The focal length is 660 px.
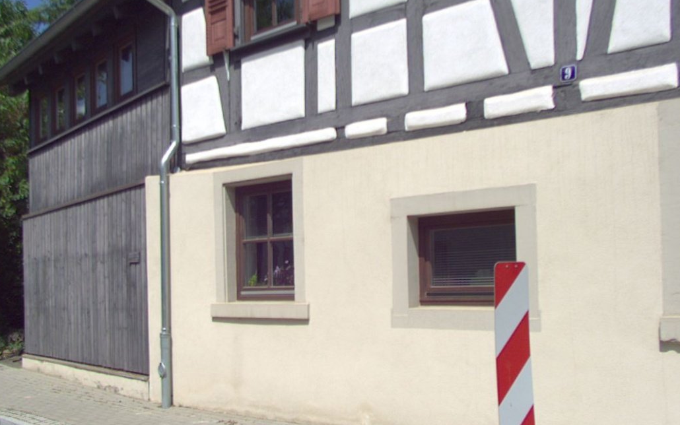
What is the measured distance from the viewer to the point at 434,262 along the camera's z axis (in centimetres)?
561

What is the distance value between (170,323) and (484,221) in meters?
3.65

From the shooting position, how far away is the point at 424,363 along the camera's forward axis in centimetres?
529

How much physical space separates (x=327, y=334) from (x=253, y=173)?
5.72 ft

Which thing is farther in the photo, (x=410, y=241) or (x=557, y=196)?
(x=410, y=241)

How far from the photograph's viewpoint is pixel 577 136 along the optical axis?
4.85m

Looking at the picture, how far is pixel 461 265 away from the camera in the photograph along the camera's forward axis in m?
5.46

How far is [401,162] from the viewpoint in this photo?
5.58m

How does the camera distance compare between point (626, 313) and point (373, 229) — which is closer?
point (626, 313)

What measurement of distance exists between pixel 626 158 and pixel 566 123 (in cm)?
47

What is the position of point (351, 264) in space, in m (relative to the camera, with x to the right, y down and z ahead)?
(0.10, 0.45, 5.80)

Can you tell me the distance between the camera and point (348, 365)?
574cm

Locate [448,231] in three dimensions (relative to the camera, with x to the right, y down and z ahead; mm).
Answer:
(874, 153, 5497)

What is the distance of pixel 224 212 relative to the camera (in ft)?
22.2

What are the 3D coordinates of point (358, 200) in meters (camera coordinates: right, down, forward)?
(0.16, -0.09, 5.84)

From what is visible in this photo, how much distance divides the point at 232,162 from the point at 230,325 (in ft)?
5.50

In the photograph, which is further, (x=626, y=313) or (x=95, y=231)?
(x=95, y=231)

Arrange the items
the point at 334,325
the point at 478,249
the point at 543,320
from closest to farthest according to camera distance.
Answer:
the point at 543,320 < the point at 478,249 < the point at 334,325

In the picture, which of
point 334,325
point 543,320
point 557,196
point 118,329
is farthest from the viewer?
point 118,329

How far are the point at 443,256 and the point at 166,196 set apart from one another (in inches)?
128

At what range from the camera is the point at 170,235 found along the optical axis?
716 centimetres

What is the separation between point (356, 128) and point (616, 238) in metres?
2.45

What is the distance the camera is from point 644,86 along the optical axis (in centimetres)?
485
